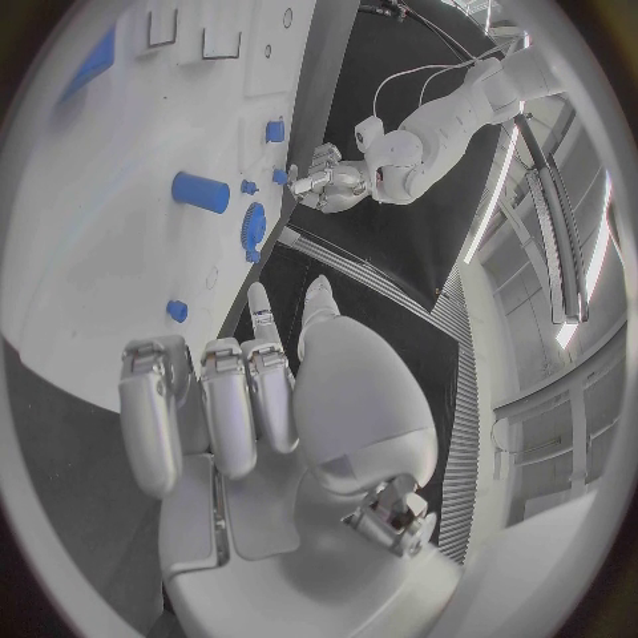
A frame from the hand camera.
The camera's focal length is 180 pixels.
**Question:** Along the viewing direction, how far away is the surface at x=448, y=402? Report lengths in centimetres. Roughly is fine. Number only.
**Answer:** 105

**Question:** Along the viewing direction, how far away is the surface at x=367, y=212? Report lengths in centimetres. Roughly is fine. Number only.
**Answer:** 102

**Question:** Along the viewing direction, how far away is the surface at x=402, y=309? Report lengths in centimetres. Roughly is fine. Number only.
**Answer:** 123

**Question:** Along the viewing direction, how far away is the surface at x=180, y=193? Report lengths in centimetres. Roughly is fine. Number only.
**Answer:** 9

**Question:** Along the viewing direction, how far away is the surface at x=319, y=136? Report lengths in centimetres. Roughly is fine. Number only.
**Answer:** 51

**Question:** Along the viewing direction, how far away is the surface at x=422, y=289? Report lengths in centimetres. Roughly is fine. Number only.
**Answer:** 124

